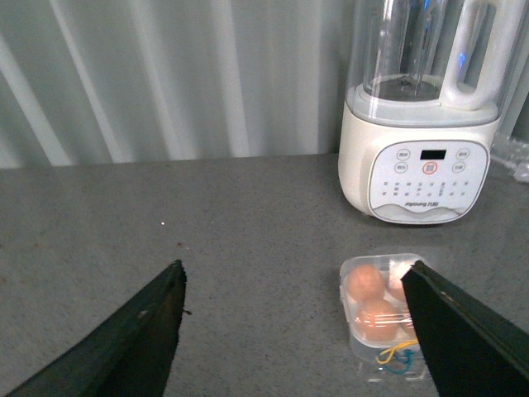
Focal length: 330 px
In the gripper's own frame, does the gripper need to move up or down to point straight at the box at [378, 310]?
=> Down
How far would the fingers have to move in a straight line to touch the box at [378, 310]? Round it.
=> Around 26 cm
